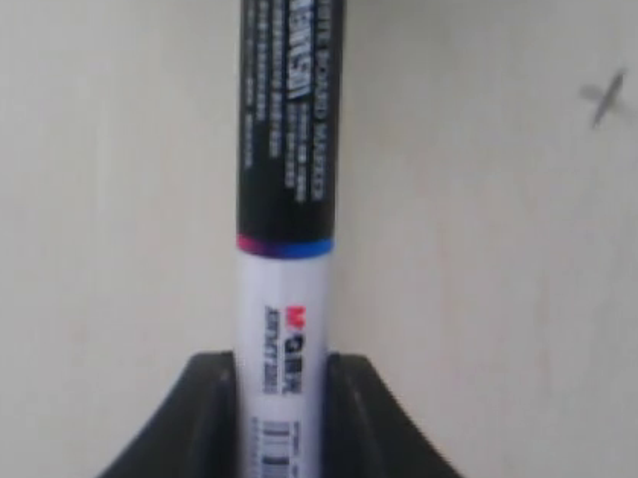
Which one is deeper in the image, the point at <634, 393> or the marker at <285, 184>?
The point at <634, 393>.
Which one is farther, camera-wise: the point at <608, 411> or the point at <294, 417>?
The point at <608, 411>.
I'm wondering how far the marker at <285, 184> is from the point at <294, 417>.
0.033 m.
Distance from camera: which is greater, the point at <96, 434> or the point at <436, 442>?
The point at <96, 434>.
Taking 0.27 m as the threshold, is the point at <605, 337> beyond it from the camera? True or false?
False.
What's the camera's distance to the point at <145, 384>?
0.178 m.
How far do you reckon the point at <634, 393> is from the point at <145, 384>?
0.105 m.
